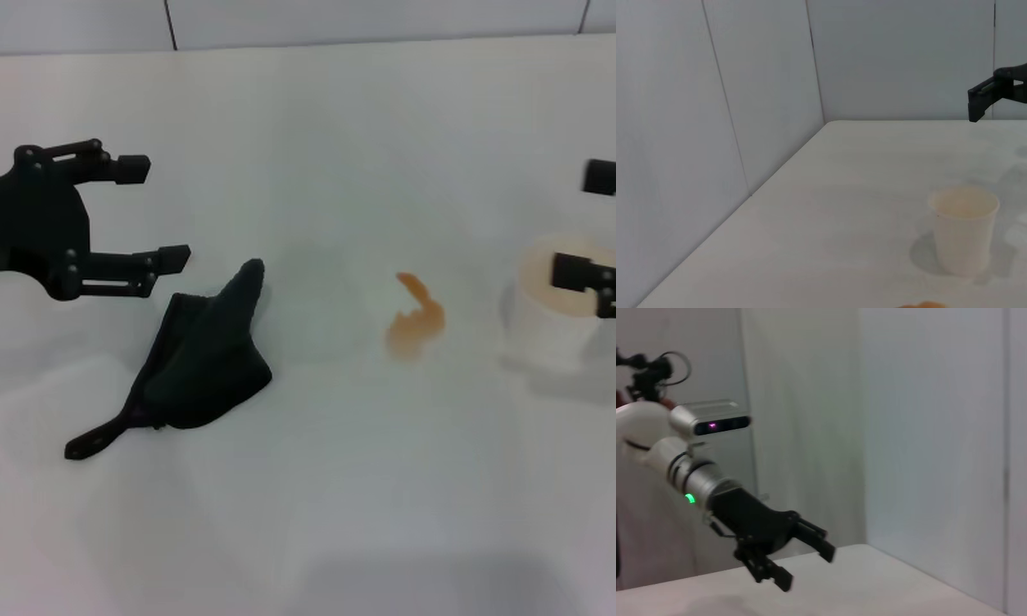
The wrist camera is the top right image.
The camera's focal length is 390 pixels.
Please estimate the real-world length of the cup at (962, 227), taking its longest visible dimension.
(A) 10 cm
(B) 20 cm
A
